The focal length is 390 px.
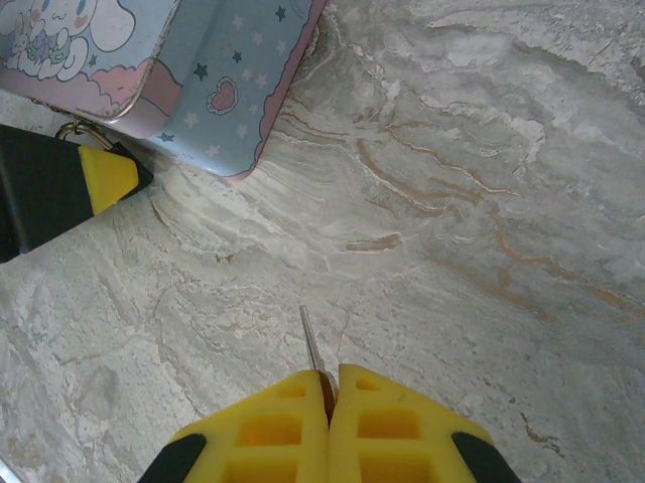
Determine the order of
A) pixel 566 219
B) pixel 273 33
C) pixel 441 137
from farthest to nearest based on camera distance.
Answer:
1. pixel 273 33
2. pixel 441 137
3. pixel 566 219

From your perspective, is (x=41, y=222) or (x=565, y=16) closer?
(x=565, y=16)

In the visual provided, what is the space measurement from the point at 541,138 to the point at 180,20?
0.139m

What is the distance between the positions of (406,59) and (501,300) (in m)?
0.114

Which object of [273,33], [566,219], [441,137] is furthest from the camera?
[273,33]

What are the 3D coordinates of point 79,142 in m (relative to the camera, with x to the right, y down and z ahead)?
(-0.174, -0.071, 0.277)

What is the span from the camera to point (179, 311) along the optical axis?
21.0 centimetres

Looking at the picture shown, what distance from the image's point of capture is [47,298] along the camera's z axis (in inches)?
10.51

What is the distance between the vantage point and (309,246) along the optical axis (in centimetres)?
18.2

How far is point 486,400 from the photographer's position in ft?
0.449

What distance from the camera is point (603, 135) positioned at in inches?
5.40

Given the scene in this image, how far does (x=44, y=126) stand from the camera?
1.038 ft

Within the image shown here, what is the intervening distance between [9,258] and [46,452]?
133mm

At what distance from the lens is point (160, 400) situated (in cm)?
20.3

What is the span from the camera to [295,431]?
0.235ft

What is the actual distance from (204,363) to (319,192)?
102 millimetres

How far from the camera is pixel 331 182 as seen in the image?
18.4cm

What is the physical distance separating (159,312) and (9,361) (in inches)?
5.83

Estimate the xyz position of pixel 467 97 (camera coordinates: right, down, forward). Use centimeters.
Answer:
(5.9, -6.0, 16.2)

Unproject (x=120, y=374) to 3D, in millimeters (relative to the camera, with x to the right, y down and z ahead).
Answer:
(-115, 75, 221)

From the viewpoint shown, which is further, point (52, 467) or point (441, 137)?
point (52, 467)

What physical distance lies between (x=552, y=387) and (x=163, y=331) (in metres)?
0.182

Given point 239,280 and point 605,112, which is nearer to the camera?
point 605,112
